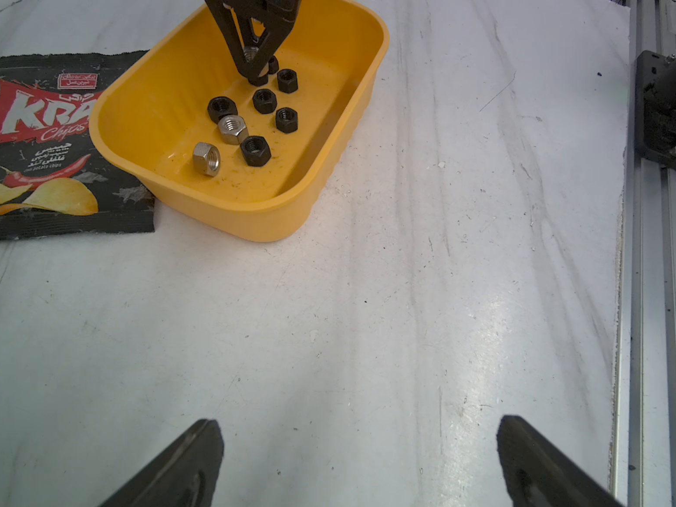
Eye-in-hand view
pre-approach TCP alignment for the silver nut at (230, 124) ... Left 10.6 cm, up 7.2 cm.
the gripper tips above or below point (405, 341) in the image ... Below.
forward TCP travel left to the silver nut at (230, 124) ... 23.0 cm.
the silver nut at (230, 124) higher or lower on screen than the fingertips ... Higher.
